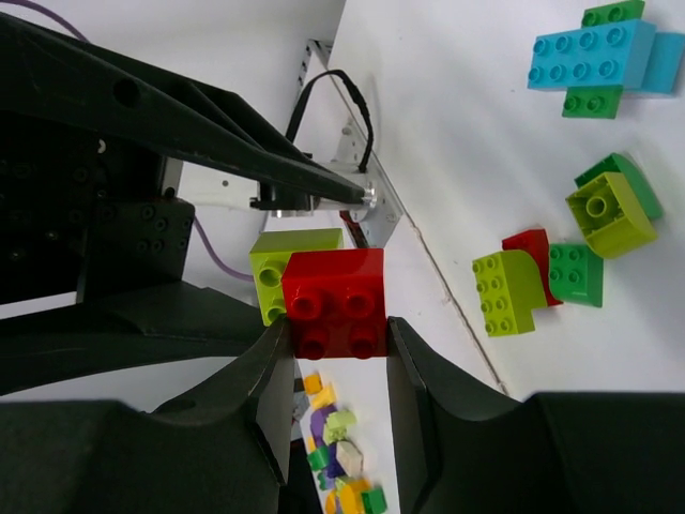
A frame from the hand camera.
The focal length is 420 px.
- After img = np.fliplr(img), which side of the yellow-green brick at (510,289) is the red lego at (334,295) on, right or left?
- Right.
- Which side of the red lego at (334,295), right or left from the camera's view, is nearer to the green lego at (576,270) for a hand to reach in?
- Right.
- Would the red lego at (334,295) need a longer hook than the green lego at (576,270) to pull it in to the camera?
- No.
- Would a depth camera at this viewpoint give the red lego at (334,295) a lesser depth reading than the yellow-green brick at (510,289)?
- Yes.
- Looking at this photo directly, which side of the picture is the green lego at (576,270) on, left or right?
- Right.
